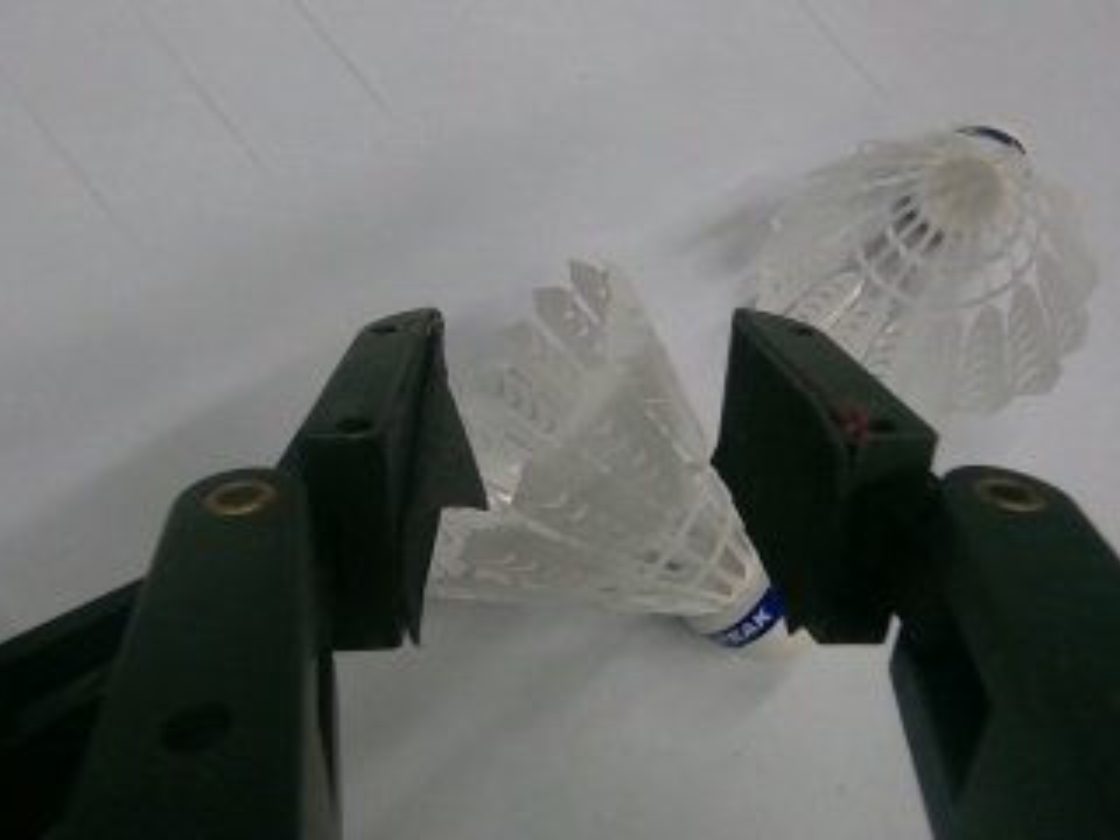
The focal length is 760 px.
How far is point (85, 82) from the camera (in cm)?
15.6
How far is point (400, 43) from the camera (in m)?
0.176
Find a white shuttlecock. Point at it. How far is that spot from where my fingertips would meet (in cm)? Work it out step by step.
Where the fingertips would meet: pixel (580, 388), depth ≈ 10.8 cm
White shuttlecock: pixel (925, 257), depth ≈ 19.1 cm
Forward = object depth − fingertip depth = 19.1 − 10.8 = 8.3 cm
Right of the fingertips ≈ 9.1 cm
Down from the fingertips ≈ -3.7 cm
Total distance = √(forward² + right² + down²) = √(8.3² + 9.1² + (-3.7)²) = 12.9 cm
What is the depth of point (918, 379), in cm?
17.9
